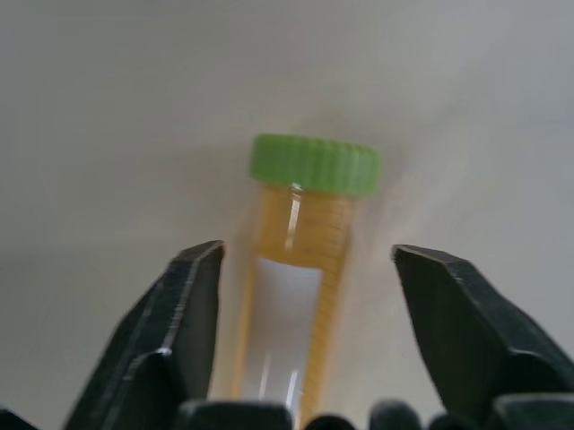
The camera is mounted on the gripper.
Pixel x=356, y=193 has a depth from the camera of ninety-three millimetres.
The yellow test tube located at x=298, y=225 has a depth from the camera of ninety-six millimetres.
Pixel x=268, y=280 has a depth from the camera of one hundred millimetres.
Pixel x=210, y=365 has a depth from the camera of eighty-one millimetres.
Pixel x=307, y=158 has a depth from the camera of ninety-one millimetres.
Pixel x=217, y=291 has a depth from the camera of one hundred millimetres.
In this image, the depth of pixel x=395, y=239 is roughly one hundred seventeen millimetres.
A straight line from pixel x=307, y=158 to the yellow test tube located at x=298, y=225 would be eighteen millimetres long.
